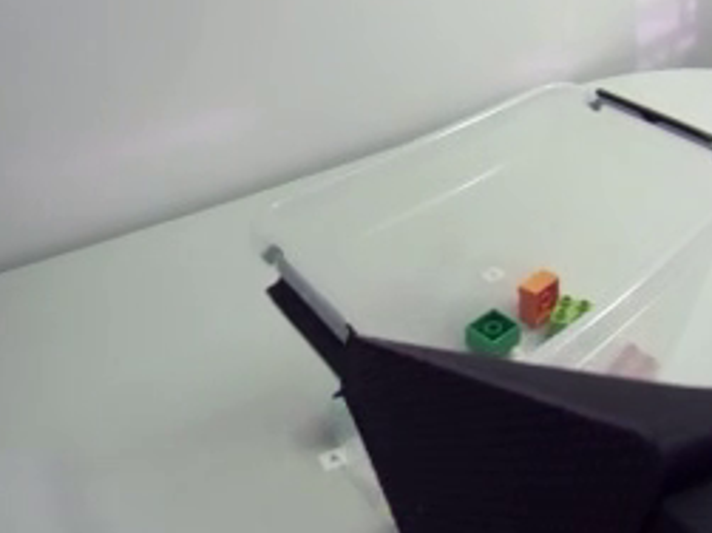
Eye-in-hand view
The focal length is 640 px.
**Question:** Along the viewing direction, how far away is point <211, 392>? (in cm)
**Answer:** 49.1 cm

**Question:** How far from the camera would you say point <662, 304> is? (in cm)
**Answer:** 35.8 cm

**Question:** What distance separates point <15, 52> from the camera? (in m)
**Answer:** 0.538 m

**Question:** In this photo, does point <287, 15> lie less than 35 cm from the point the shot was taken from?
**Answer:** no

